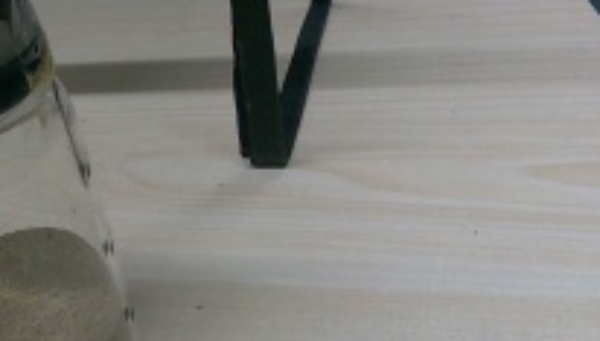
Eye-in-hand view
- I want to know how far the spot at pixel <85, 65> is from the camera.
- 358 mm
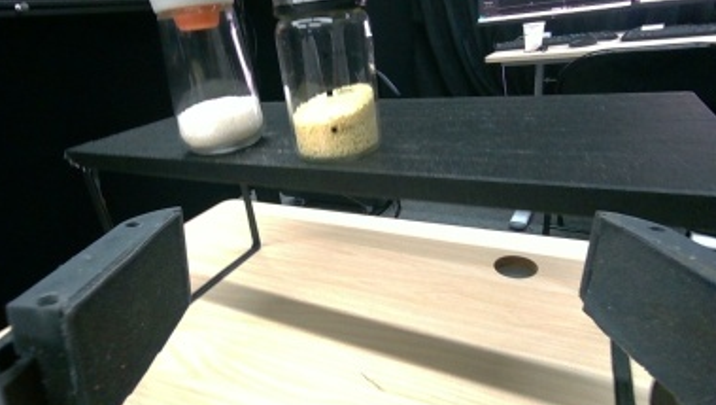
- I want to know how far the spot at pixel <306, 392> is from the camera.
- 365 mm
